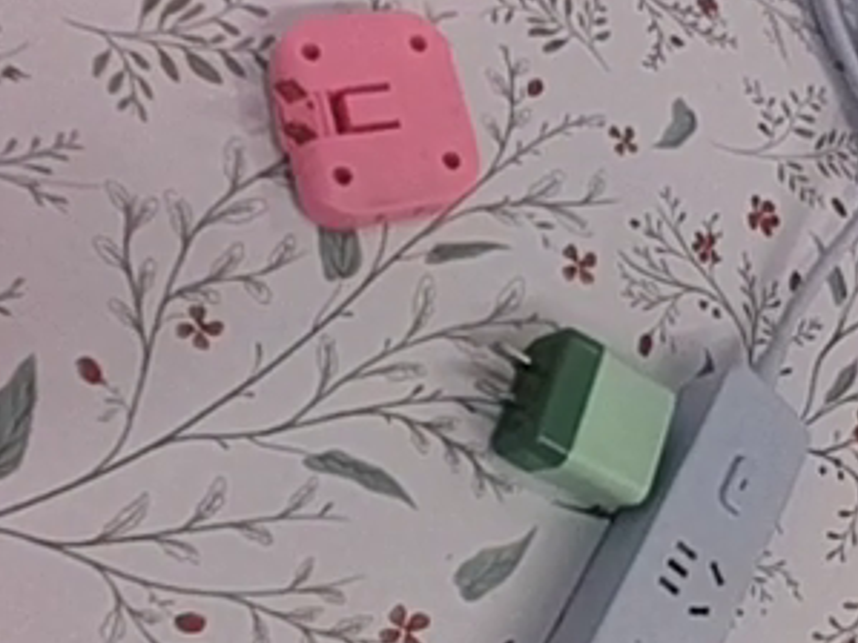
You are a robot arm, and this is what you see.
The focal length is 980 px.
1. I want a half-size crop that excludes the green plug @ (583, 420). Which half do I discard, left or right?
Right
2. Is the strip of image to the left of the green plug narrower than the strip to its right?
No
